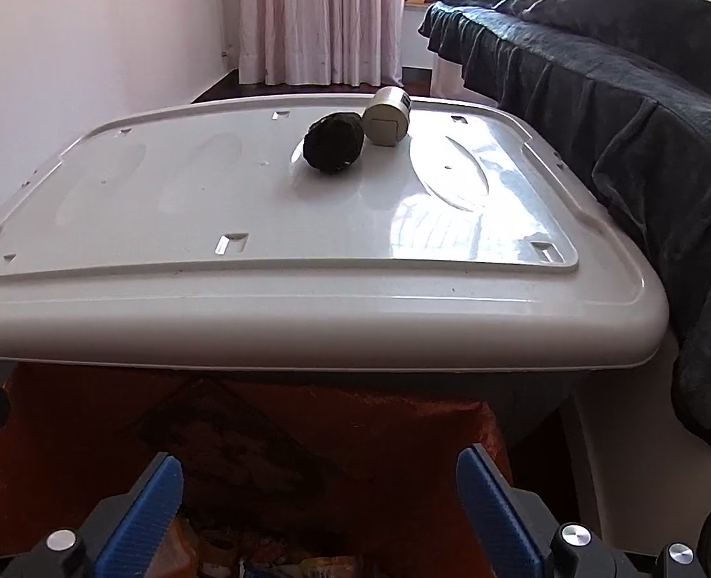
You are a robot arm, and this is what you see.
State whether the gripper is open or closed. The gripper is open.
Could you work out the distance between the orange-lined trash bin @ 423,420 and the small pale cylinder @ 388,116 (centimeters)? Round it. Just the number. 30
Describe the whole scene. A glossy pale plastic surface holds a dark, rounded object next to a small pale cylinder. Below it, an open container with a reddish-orange lining has assorted items at the bottom, with two gripper fingers in front. Dark draped fabric is on the right, and light curtains hang in the background.
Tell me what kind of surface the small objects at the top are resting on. They are resting on a glossy, pale plastic surface with rounded edges.
Determine whether the small pale cylinder @ 388,116 is positioned at a distance of less than 23 centimetres from the camera. Answer yes or no. no
Check: the orange-lined trash bin @ 423,420 nearer than 35 centimetres to camera? Answer yes or no. yes
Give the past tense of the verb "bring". Brought
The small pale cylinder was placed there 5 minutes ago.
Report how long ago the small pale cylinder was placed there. 5 minutes ago
